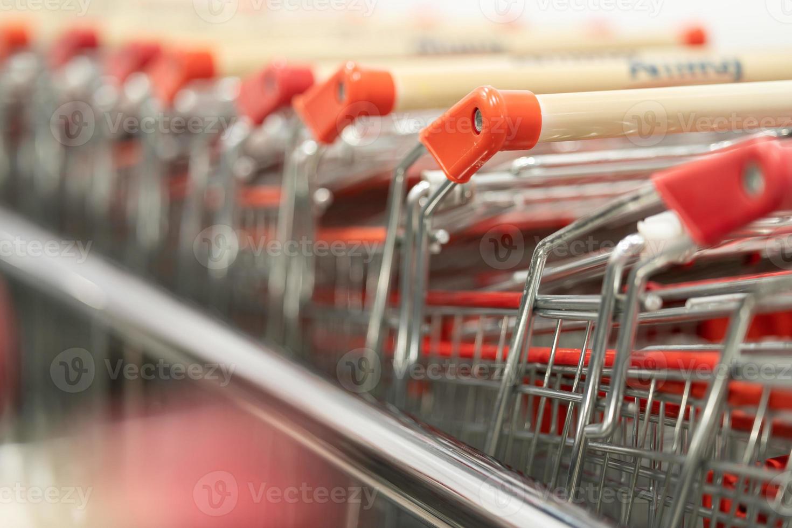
The red plastic handle grip located at (482,131) is at a depth of seventy-five centimetres.
The estimated width of the red plastic handle grip located at (482,131) is four centimetres.
